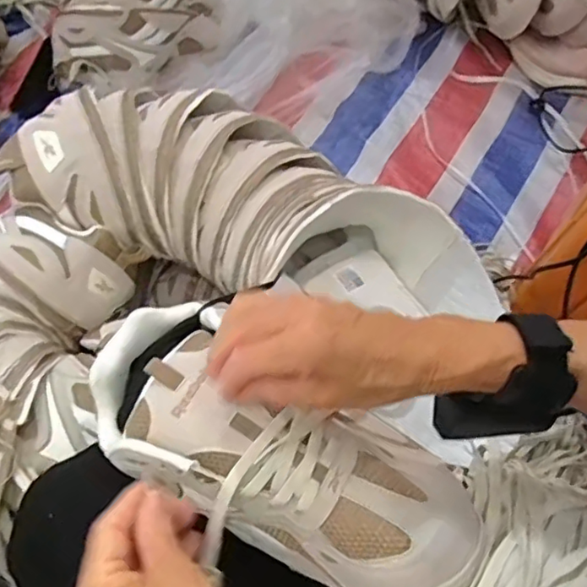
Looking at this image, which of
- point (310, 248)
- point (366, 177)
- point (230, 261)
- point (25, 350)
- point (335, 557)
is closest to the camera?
point (335, 557)

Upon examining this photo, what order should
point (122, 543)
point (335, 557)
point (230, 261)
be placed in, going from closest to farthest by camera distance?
1. point (122, 543)
2. point (335, 557)
3. point (230, 261)

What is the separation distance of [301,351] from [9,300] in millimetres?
315

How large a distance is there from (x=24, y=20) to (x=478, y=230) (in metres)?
0.83

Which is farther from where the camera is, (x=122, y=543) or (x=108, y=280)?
(x=108, y=280)

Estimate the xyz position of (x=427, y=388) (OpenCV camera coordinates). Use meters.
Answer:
(0.073, 0.051, 0.315)

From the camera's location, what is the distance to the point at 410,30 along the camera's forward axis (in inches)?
37.82

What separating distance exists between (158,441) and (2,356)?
0.626ft

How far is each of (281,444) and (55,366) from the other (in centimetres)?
24.0

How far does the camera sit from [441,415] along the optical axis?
360 millimetres

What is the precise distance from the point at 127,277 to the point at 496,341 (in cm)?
36.7

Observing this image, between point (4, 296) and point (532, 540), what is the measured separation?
0.44 m

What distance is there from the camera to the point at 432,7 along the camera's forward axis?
924 millimetres

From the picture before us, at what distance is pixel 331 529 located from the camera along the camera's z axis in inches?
13.81

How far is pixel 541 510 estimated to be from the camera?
1.153 ft

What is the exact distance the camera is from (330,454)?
36.8 cm

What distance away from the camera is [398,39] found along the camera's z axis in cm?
95.3

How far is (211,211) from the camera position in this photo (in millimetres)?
549

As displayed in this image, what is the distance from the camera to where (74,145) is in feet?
1.73

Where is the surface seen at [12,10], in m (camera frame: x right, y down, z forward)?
(-0.476, -0.478, 1.013)

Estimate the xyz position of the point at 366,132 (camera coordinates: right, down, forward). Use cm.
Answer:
(11.1, -24.4, 89.5)

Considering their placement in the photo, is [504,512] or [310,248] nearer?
[504,512]

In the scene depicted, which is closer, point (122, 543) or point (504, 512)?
point (122, 543)
